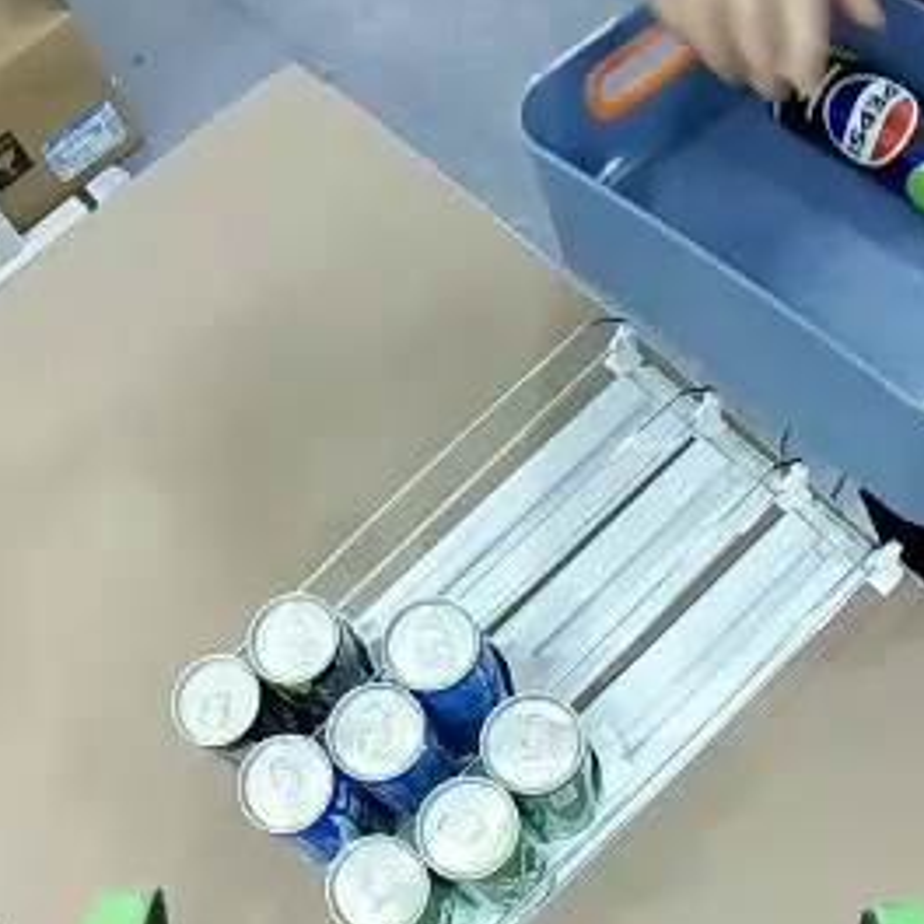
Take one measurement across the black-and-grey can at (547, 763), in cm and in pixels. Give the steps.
True span ≈ 4.6 cm
Edges: (511, 792), (585, 734)
Apparent span = sqrt((585 - 511)^2 + (792 - 734)^2) = 94 px
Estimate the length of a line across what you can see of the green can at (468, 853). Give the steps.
True span ≈ 4.8 cm
Edges: (438, 874), (519, 820)
Apparent span = sqrt((519 - 438)^2 + (874 - 820)^2) = 97 px
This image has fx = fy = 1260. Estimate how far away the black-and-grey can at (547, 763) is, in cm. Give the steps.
Depth = focal length * true span / apparent span = 1260 * 4.6 / 94 = 61.7 cm
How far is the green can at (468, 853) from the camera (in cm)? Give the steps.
Depth = focal length * true span / apparent span = 1260 * 4.8 / 97 = 62.4 cm
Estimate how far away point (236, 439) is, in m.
0.875
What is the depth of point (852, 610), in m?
0.753
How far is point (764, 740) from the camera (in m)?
0.733
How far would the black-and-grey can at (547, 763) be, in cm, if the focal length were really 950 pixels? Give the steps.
Depth = focal length * true span / apparent span = 950 * 4.6 / 94 = 46.5 cm
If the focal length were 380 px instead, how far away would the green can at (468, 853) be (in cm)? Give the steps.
Depth = focal length * true span / apparent span = 380 * 4.8 / 97 = 18.8 cm
